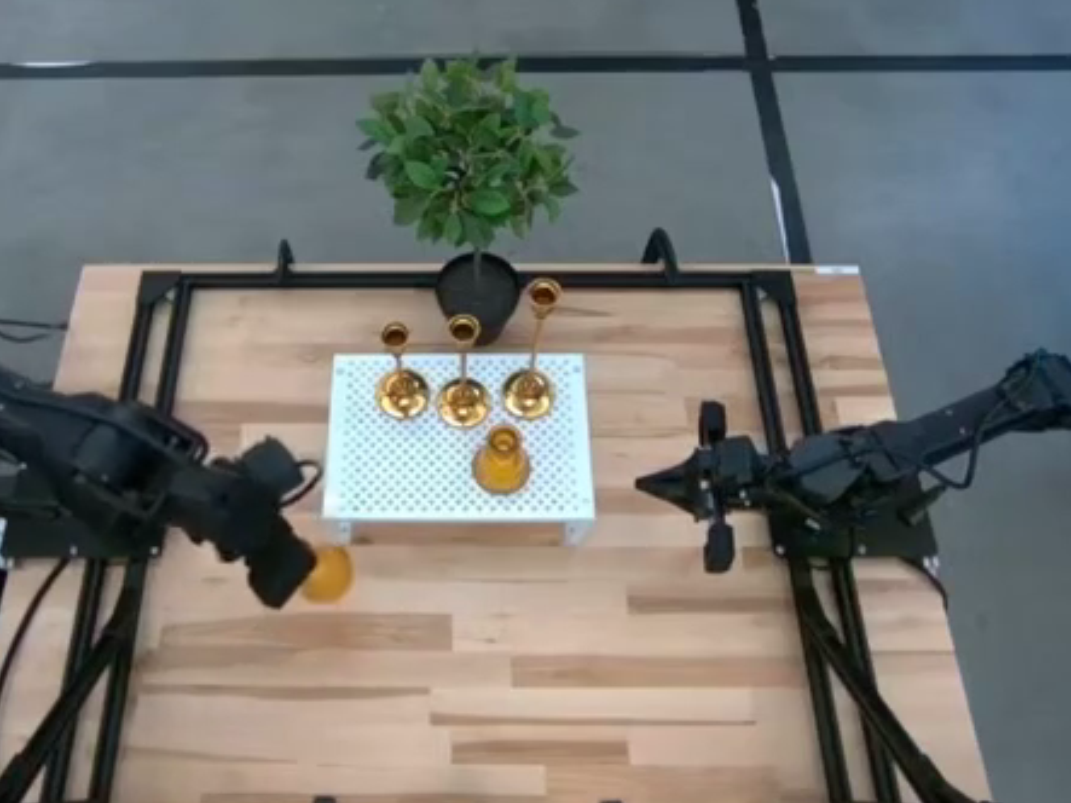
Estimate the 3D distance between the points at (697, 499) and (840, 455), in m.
0.150
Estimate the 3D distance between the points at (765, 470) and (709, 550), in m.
0.111
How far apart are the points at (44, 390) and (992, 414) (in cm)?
91.6
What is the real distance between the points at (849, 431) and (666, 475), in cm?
20.0
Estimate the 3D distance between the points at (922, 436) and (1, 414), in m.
0.883
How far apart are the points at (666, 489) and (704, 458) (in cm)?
5.6
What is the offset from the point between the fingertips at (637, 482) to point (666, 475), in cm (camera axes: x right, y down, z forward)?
2.9, -1.0, -1.5
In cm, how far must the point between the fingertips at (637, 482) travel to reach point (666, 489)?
3.6
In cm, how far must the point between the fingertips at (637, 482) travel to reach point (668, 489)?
3.8
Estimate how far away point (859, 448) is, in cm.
75.0
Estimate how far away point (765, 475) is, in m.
0.828
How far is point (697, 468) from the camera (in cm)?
85.1
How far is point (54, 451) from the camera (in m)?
0.595
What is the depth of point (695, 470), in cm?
85.7
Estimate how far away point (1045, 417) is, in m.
0.829
